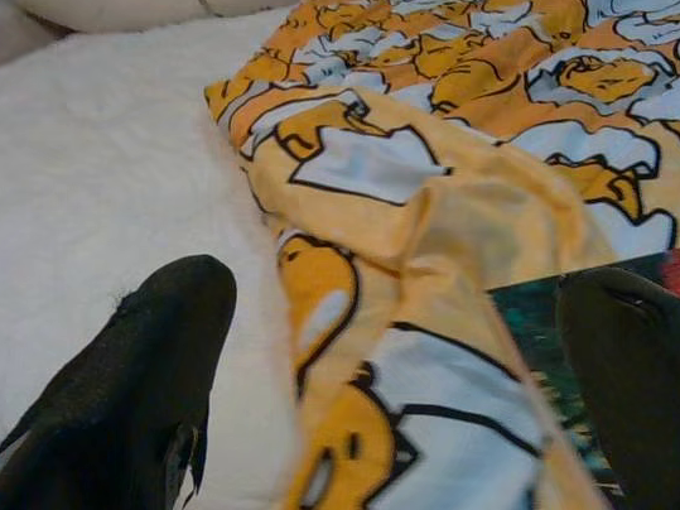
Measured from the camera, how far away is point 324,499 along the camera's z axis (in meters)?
0.241

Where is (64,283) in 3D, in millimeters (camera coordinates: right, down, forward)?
(-244, 25, 464)

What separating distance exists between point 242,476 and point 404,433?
10.7cm

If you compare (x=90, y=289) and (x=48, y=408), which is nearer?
(x=48, y=408)

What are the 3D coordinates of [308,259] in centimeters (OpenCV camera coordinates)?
(-2.2, 0.4, 35.6)

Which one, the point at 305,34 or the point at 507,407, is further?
the point at 305,34

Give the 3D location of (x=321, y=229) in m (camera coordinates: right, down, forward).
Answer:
(-0.014, -0.018, 0.370)

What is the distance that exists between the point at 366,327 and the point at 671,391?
235 mm

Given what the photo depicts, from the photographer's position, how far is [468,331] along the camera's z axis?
0.289m

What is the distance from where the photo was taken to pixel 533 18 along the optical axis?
0.827m

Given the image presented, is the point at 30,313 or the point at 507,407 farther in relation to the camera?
the point at 30,313

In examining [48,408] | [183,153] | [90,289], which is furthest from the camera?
[183,153]

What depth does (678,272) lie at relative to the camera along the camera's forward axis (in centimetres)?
32.0

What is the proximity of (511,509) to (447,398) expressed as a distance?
0.183 ft

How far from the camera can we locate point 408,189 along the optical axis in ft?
1.257

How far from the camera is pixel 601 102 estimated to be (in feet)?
1.778

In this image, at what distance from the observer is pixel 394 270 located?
33.2 cm

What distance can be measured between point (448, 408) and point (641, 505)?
18.4cm

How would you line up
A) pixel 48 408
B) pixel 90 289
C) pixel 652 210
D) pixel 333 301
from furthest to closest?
pixel 90 289 → pixel 652 210 → pixel 333 301 → pixel 48 408

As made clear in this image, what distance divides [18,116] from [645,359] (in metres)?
1.029

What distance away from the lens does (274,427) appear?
31.1 cm

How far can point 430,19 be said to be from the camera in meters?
0.897

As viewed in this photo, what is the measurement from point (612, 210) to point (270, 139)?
0.284 m
